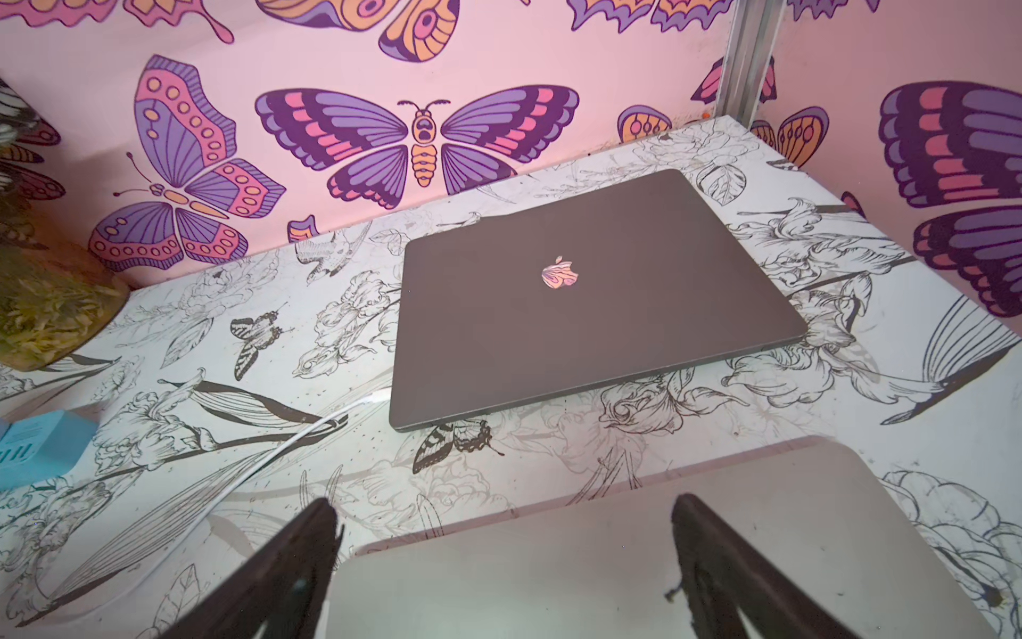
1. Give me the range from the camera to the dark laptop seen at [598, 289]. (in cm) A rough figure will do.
approximately 30 centimeters
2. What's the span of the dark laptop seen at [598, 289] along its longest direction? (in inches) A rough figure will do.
approximately 12 inches
